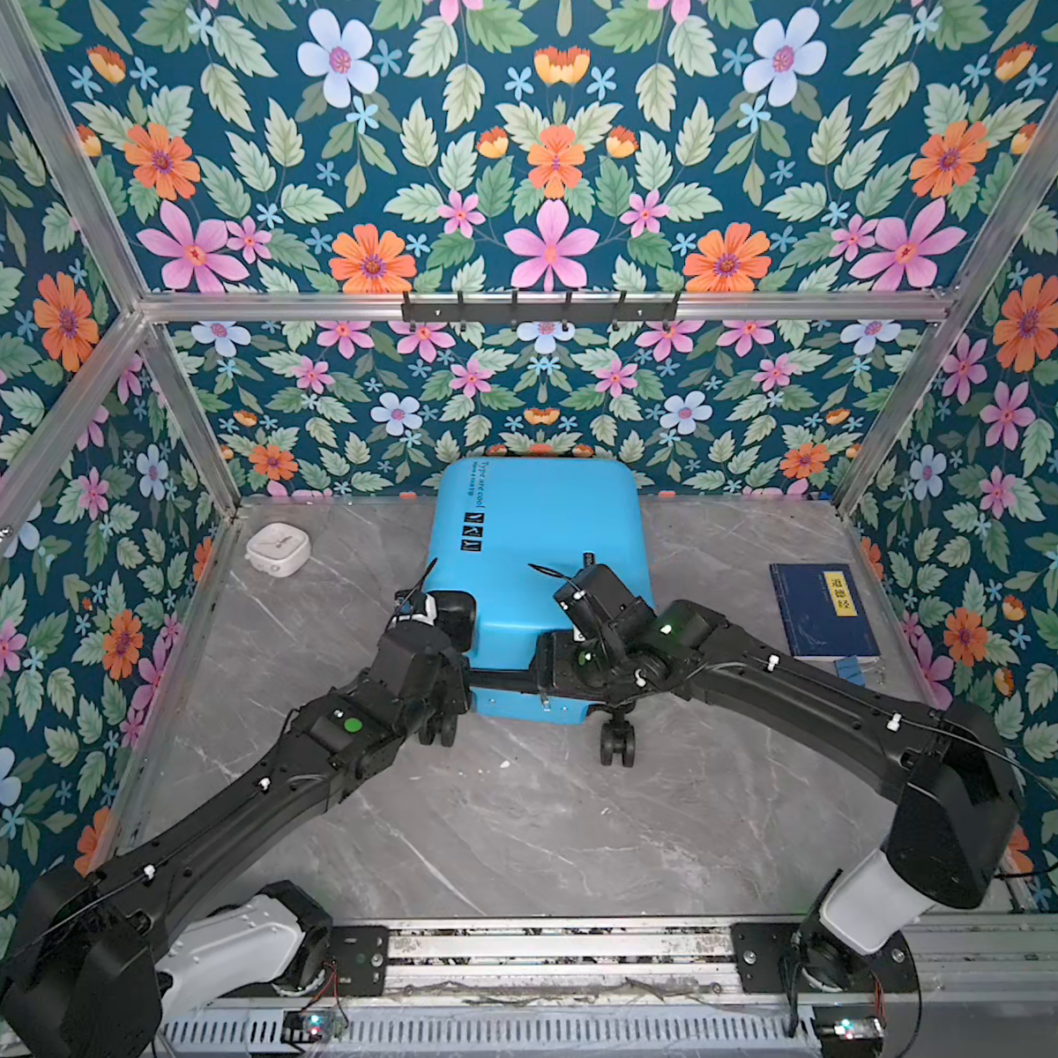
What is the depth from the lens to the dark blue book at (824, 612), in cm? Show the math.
Physical span ~ 13.5 cm
Opposite edges: (785, 622), (863, 603)
Apparent span = sqrt((863 - 785)**2 + (622 - 603)**2) = 80 px
Focal length ~ 650 px
Distance from the camera = focal length * physical span / apparent span = 650 * 13.5 / 80 = 109.7 cm
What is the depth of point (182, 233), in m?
0.88
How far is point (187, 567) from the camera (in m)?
1.14
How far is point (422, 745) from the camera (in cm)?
89.7
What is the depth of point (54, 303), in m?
0.80
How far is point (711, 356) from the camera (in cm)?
103.1
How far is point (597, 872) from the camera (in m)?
0.82
